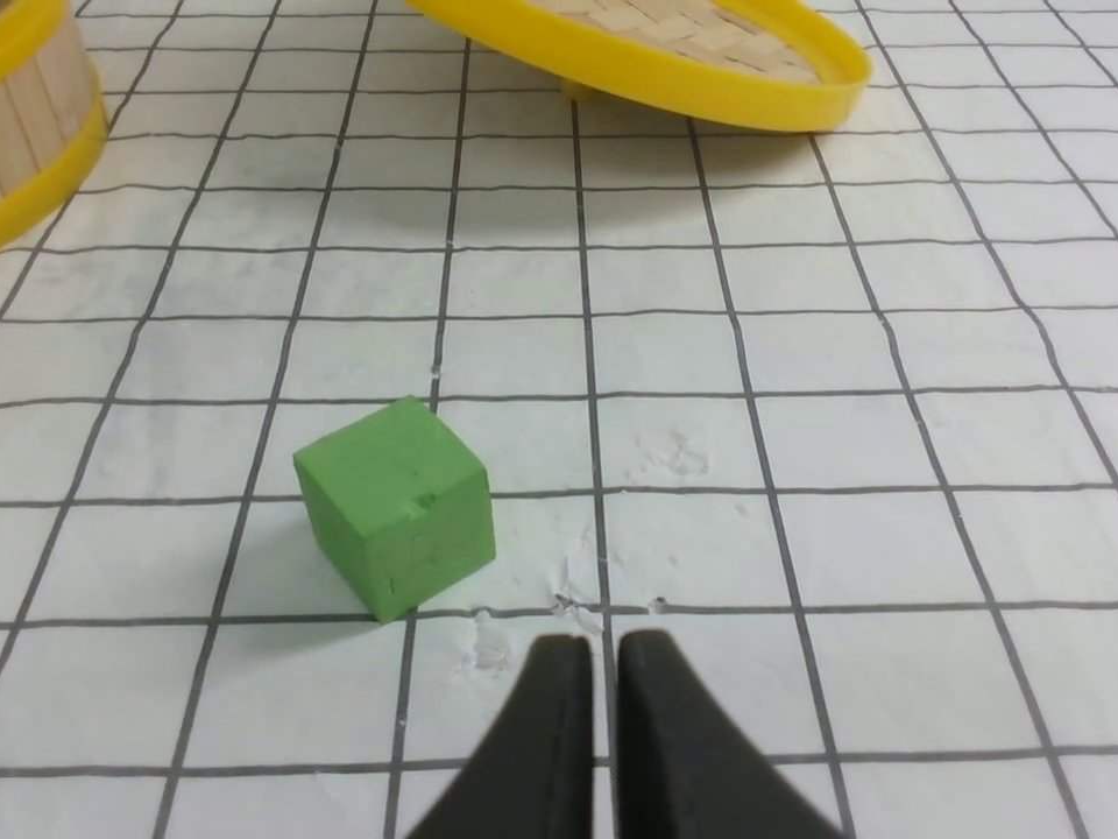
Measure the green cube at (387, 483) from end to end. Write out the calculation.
Real span ≈ 4.7 cm
Edge pixels: (350, 424), (451, 585)
Span in the image = √((451 - 350)² + (585 - 424)²) = 190 px
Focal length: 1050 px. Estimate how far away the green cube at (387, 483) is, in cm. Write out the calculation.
Depth = focal length · real span / span in the image = 1050 · 4.7 / 190 = 26.0 cm
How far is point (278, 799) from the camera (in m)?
0.23
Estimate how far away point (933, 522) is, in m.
0.28
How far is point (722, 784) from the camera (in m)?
0.08
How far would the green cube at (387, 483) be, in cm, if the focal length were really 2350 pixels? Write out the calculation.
Depth = focal length · real span / span in the image = 2350 · 4.7 / 190 = 58.1 cm
